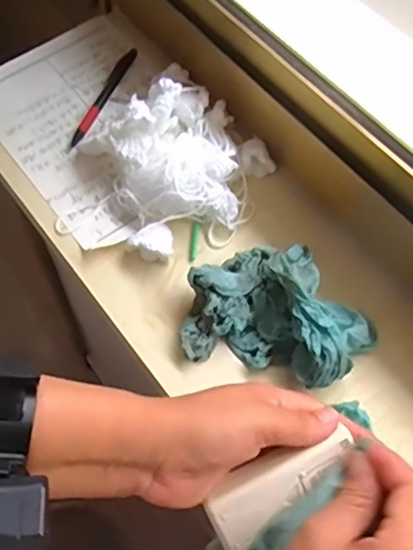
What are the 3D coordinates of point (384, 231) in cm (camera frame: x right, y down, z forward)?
(16.9, -4.2, 55.4)

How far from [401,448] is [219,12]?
0.437 meters

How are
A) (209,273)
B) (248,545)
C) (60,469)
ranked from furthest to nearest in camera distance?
(209,273)
(248,545)
(60,469)

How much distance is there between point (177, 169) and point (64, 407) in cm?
25.5

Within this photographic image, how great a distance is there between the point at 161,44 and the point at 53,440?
459mm

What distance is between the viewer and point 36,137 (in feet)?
1.811

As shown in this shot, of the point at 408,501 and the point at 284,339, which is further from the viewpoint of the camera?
the point at 284,339

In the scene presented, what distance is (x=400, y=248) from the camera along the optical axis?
1.804 ft

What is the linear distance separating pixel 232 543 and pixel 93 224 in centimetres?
29.1

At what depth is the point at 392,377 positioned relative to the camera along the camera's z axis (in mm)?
493

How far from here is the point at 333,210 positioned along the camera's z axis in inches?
22.28

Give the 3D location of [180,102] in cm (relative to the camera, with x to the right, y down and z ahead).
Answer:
(-2.5, -16.2, 52.2)

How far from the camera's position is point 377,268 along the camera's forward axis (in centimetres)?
55.2

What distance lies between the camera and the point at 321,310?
45.2 cm

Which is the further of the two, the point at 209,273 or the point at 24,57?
the point at 24,57

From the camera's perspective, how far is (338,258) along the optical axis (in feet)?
1.798

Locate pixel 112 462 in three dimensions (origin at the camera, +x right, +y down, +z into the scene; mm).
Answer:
(-50, 99, 310)

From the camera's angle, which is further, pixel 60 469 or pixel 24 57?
pixel 24 57

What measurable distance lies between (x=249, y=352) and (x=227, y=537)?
0.162 meters

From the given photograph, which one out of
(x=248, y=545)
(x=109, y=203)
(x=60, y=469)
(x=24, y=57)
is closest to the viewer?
(x=60, y=469)

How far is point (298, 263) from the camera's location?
479mm

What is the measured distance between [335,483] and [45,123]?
0.422 metres

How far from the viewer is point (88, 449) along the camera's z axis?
11.97 inches
